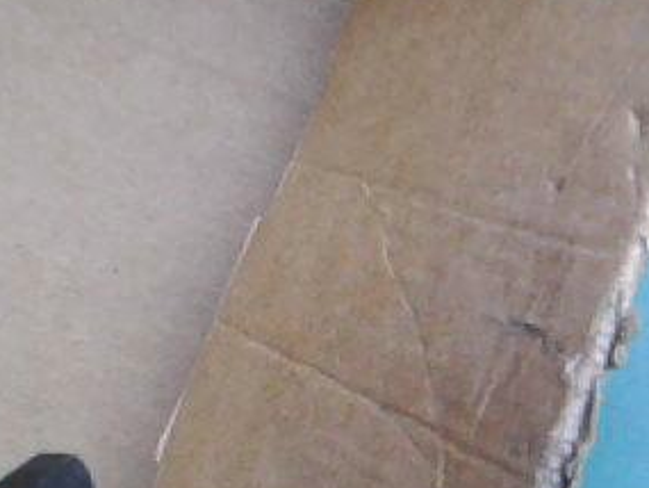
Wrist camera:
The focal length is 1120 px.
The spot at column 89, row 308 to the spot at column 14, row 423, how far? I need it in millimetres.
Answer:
33
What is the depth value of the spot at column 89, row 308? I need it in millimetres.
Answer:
286
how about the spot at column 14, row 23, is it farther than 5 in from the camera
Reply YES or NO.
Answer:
YES
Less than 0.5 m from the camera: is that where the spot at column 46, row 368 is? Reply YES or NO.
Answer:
YES
